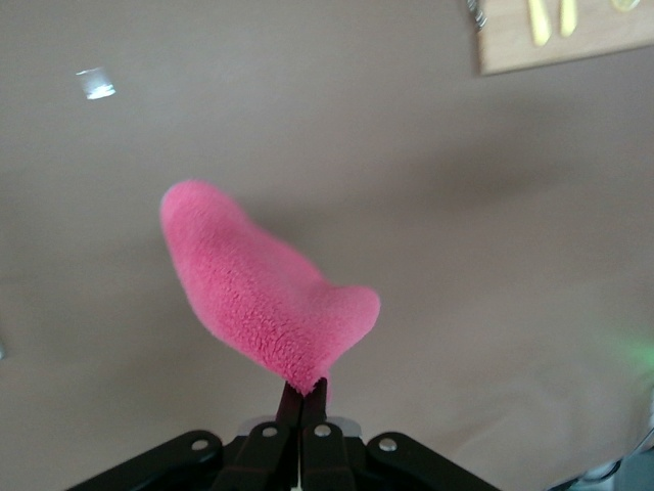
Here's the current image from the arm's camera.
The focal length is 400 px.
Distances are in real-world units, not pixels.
What's the straight distance from the spot at 580,155 over to the spot at 496,294?
Answer:
27.2 centimeters.
The spot at 636,27 to the spot at 32,20, how far?
Answer:
83.4 centimeters.
What's the distance from my viewpoint to the spot at 566,100?
Answer:
62.8 centimeters.
Which is nearer in depth, the spot at 32,20 or the spot at 603,332?
Answer:
The spot at 32,20.
Looking at this photo, what's the depth of the spot at 356,235?
Answer:
59.4 centimeters.
Would you say the spot at 580,155 sits under 44 centimeters away from the camera?
Answer:
No.
The spot at 636,27 is how far from the camera?
Answer:
62.2 centimeters.
